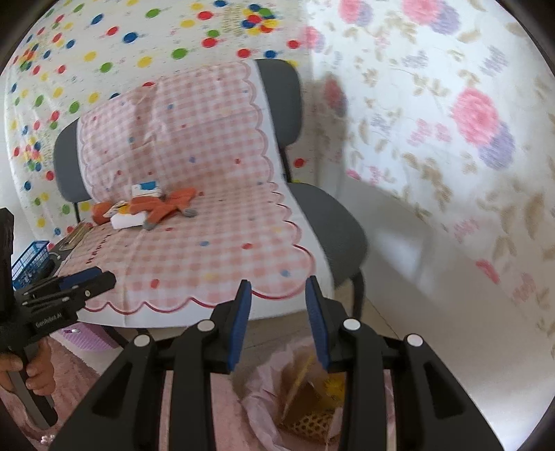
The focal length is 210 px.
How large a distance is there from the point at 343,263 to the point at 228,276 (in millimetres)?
154

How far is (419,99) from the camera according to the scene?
316 mm

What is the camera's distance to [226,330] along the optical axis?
7.3 cm

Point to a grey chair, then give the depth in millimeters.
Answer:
[333,215], 358 millimeters

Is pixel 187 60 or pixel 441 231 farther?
pixel 187 60

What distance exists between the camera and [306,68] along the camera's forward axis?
0.62 meters

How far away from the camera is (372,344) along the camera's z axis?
0.202ft

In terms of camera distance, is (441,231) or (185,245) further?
(441,231)

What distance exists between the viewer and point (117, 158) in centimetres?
43.4

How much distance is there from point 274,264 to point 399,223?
412 millimetres

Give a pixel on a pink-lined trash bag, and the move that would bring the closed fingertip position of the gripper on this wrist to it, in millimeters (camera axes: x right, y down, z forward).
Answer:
[263, 409], offset (-24, 270, 150)

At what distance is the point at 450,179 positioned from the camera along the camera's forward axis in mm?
320

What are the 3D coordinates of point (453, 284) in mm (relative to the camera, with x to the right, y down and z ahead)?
(407, 116, 358)

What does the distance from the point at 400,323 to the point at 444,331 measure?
0.631 ft

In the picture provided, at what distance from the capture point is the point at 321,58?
557 mm

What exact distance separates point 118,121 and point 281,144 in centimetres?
45.7

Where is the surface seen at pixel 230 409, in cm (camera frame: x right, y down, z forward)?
(-7.6, 29.1, 26.1)

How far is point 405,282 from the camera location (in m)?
0.53

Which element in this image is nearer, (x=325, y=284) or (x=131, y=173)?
(x=325, y=284)
